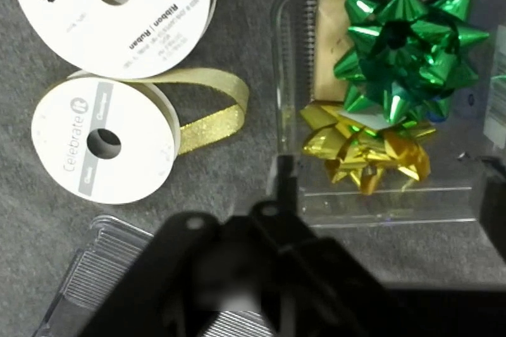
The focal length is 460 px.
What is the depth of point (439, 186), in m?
0.220
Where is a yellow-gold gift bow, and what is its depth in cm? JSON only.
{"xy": [364, 151], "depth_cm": 20.9}
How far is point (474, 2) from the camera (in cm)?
19.4
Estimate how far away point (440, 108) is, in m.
0.205
